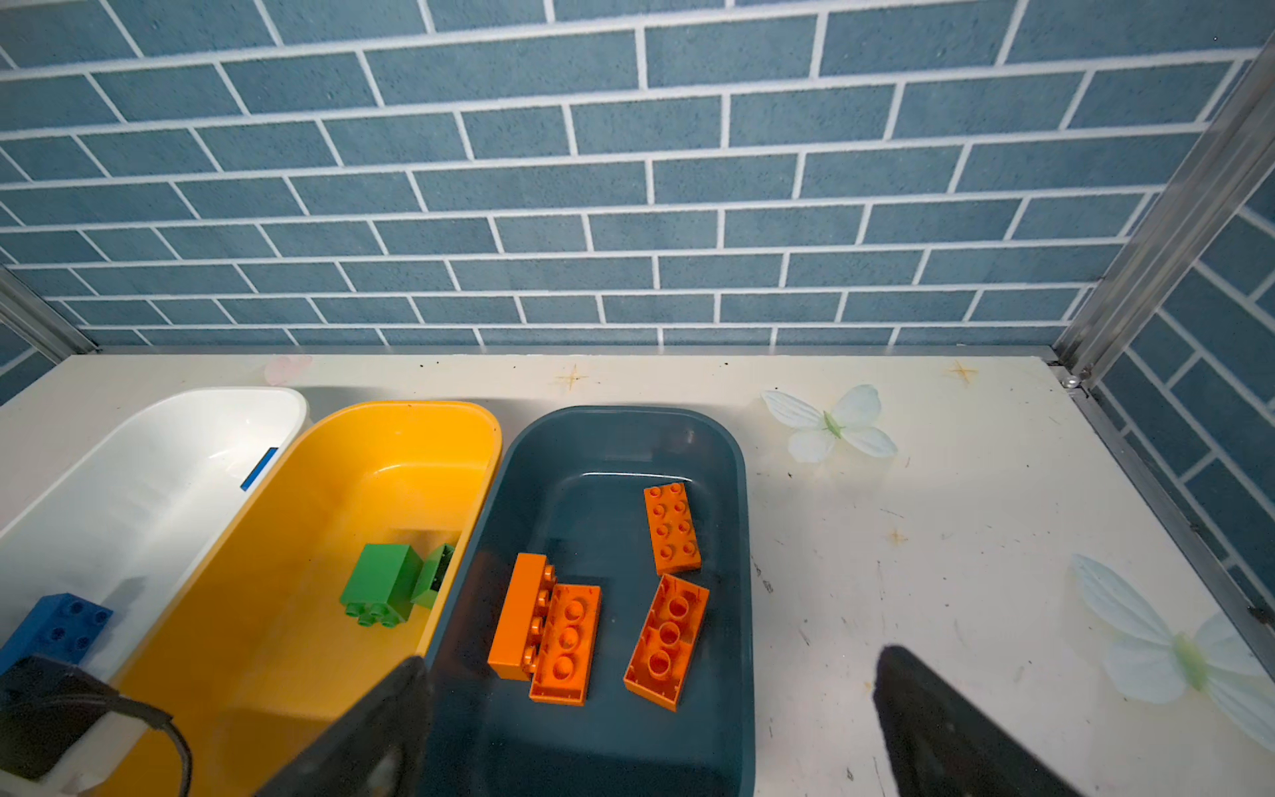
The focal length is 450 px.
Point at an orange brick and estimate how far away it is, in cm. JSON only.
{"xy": [670, 632], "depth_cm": 27.6}
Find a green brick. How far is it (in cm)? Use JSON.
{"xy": [387, 571], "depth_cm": 29.5}
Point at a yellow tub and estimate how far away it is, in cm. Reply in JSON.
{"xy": [259, 659], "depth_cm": 29.5}
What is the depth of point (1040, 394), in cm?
40.2
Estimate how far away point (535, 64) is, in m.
0.337
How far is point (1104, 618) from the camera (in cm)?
28.1
